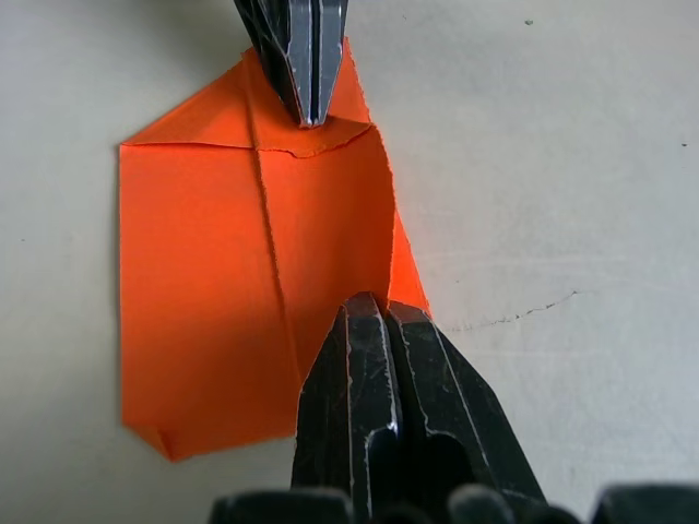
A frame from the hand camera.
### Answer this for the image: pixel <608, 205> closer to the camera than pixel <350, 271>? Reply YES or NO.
NO

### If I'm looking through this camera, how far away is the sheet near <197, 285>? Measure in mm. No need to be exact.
104 mm

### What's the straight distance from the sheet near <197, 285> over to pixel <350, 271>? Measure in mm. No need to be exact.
38 mm

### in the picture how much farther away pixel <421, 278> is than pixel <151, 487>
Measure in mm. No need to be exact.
33 mm

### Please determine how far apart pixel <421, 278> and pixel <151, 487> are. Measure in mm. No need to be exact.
80 mm

